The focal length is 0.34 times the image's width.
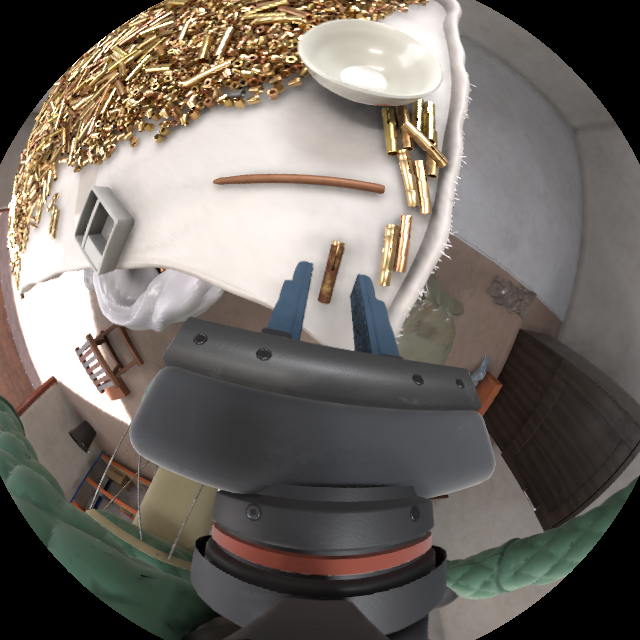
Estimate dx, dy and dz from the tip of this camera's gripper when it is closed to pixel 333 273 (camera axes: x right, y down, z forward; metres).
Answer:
(0.002, -0.010, 0.022)

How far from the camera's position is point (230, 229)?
6.54 inches

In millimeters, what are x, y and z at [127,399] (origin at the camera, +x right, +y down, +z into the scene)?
(-1152, 476, 852)

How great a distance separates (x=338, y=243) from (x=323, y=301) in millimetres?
50

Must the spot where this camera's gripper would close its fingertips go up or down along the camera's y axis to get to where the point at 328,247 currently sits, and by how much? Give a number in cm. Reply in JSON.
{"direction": "up", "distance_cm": 3.3}

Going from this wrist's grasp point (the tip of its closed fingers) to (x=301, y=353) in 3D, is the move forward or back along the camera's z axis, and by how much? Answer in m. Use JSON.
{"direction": "back", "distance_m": 0.086}

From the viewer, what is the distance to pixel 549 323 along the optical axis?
707 millimetres

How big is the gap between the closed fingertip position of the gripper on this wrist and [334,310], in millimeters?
49

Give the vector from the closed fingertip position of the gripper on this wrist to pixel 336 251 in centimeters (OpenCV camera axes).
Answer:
(0.4, -2.6, 1.5)

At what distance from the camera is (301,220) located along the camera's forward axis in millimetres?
166

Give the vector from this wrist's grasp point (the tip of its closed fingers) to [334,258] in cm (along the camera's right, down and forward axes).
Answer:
(0.3, -2.1, 1.7)

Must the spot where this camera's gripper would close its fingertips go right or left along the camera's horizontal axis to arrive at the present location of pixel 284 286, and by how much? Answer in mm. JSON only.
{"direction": "left", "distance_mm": 28}

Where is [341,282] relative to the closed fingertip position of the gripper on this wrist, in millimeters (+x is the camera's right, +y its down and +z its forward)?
(10, -5, 36)

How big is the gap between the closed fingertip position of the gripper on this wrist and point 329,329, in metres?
0.06

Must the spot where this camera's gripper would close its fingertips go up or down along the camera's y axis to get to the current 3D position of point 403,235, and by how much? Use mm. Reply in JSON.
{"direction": "up", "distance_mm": 42}

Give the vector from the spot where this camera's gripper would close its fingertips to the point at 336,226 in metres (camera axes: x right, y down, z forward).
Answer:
(0.005, -0.050, 0.018)

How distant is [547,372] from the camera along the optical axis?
0.51 metres

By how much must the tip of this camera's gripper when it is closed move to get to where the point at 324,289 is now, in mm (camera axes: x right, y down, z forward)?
(-5, 3, 28)

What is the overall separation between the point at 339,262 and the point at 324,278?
0.060 ft
